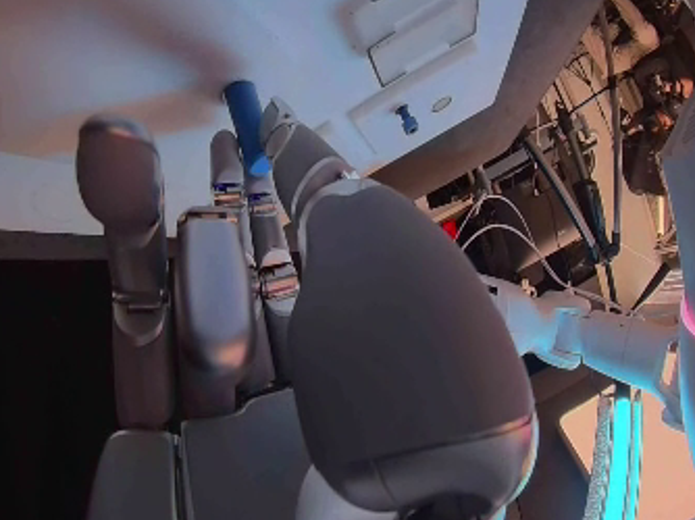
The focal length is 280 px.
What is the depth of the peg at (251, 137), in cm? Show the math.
Physical size ≈ 4.4 cm
Opposite edges: (236, 81), (262, 175)
Size in the image = sqrt((262 - 236)^2 + (175 - 81)^2) = 98 px
Depth = focal length * physical size / size in the image = 280 * 4.4 / 98 = 12.6 cm
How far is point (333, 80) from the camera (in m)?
0.176
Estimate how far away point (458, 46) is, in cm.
18.3
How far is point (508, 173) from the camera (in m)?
1.291
